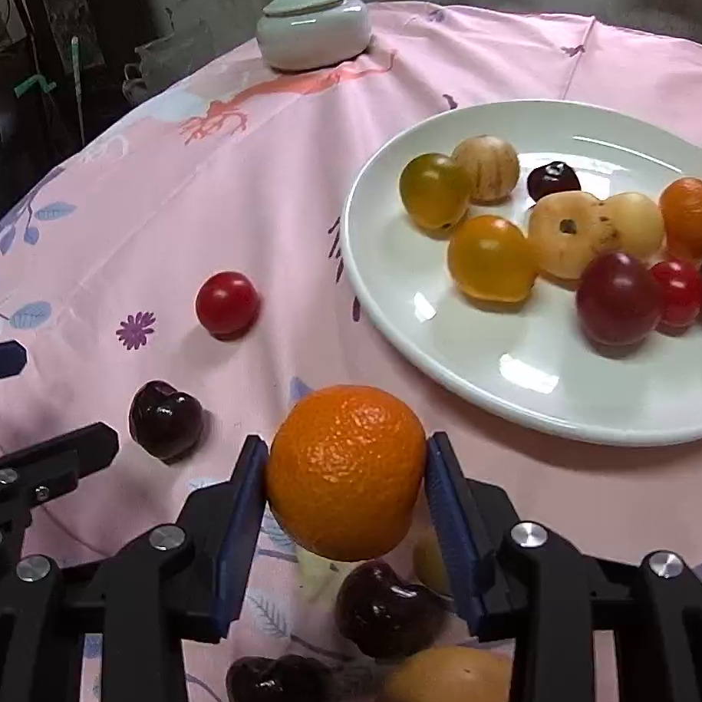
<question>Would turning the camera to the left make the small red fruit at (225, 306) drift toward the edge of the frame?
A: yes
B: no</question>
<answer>B</answer>
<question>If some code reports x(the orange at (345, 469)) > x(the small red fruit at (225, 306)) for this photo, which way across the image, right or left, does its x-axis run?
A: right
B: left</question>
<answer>A</answer>
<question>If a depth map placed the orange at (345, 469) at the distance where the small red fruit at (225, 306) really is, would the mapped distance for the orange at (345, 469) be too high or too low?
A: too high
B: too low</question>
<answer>A</answer>
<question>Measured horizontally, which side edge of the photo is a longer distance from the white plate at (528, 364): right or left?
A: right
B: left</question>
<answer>B</answer>
